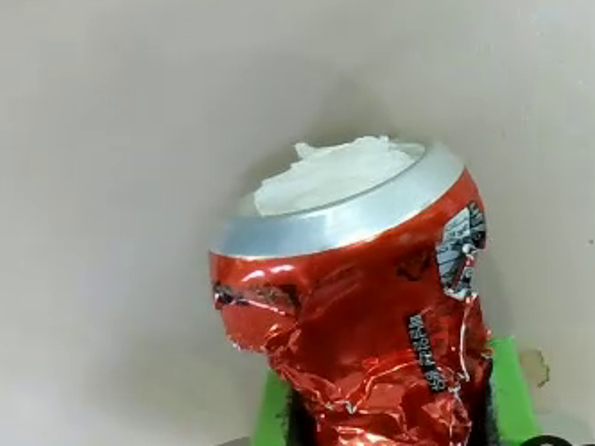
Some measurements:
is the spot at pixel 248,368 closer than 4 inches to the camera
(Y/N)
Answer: N
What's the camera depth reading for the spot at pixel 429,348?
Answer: about 4.8 inches
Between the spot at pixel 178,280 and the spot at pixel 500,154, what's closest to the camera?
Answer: the spot at pixel 500,154
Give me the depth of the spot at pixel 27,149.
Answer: about 6.7 inches
